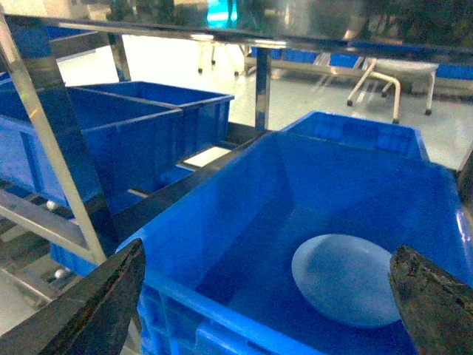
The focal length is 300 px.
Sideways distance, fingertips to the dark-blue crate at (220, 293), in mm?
43 left
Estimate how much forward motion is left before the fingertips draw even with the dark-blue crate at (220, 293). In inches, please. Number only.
9.0
